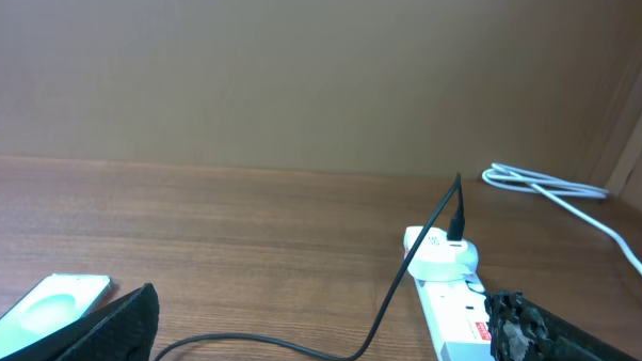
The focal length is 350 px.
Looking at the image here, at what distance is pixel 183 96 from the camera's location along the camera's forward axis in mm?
586

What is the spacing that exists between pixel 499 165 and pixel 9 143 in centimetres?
89.2

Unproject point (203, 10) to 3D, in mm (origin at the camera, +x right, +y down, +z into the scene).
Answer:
(-180, -260, 527)

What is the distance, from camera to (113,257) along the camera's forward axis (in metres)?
0.39

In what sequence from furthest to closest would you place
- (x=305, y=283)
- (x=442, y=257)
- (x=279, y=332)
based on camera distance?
(x=305, y=283) > (x=442, y=257) > (x=279, y=332)

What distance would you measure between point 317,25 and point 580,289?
49.4 cm

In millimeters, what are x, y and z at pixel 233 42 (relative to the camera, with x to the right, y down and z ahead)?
(-139, -219, 548)

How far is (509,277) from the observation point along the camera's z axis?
393 millimetres

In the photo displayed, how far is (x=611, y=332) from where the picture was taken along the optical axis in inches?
12.84

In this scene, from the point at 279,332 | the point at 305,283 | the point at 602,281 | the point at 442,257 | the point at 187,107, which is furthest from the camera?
the point at 187,107

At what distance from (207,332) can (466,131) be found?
517 millimetres

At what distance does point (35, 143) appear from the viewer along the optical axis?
62.3 centimetres

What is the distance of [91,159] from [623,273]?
2.704 feet

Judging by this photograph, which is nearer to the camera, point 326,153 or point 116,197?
point 116,197

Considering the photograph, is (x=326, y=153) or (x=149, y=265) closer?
(x=149, y=265)

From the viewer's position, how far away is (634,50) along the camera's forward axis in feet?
1.79

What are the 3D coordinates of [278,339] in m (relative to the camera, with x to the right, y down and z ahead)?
(-0.037, 0.139, 0.303)

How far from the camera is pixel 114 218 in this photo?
0.46 metres

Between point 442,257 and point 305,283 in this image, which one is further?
point 305,283

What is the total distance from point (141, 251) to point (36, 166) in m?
0.35

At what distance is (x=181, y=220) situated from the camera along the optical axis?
18.28 inches

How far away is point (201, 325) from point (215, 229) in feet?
0.51

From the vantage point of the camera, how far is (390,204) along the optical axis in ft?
1.75
